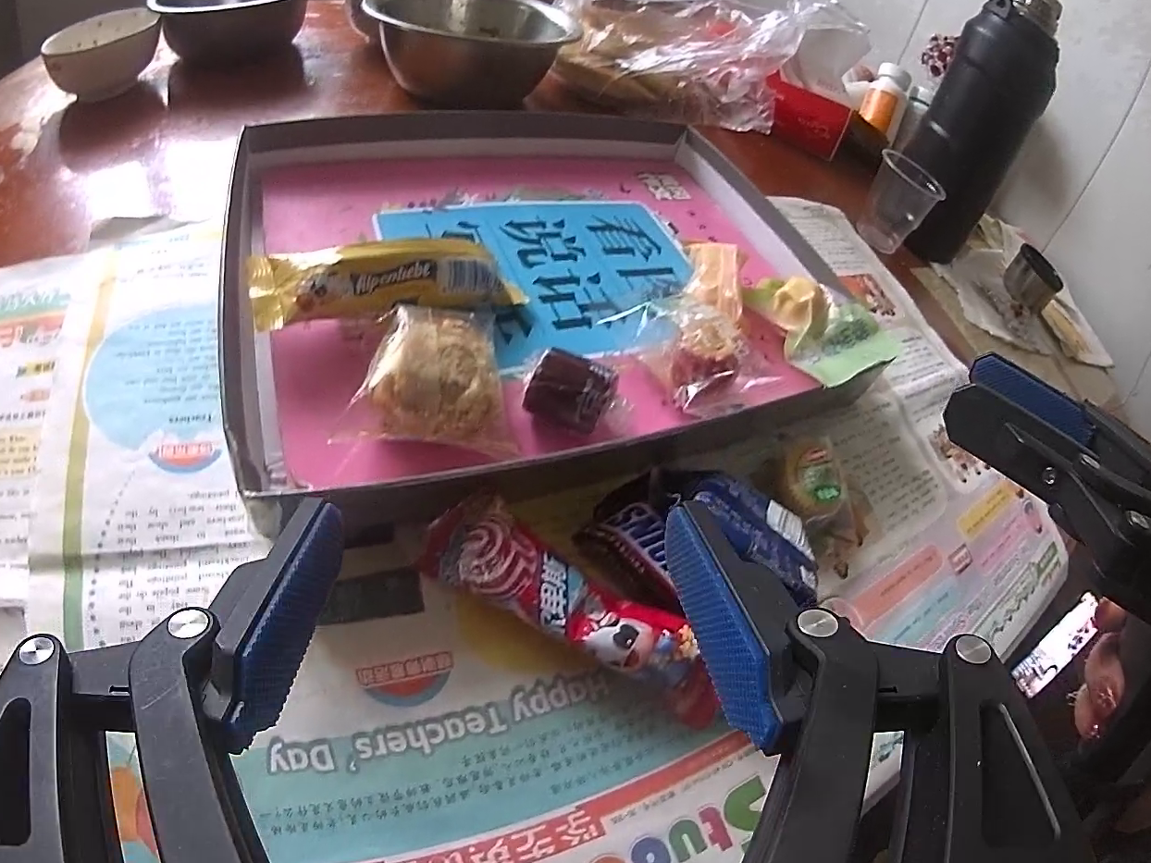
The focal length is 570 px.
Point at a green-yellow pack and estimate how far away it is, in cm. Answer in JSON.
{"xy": [818, 314], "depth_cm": 26.1}
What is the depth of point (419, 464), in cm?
19.3
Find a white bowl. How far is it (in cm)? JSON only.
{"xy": [99, 50], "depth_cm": 31.1}
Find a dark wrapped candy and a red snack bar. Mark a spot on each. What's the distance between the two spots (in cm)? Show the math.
Dark wrapped candy: at (568, 389), depth ≈ 20.5 cm
Red snack bar: at (568, 600), depth ≈ 16.2 cm
Difference in the image plane ≈ 6.2 cm
Depth difference = 20.5 - 16.2 = 4.3 cm
Total distance = √(difference in the image plane² + depth difference²) = √(6.2² + 4.3²) = 7.5 cm
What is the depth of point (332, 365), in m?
0.22
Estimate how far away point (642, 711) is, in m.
0.16
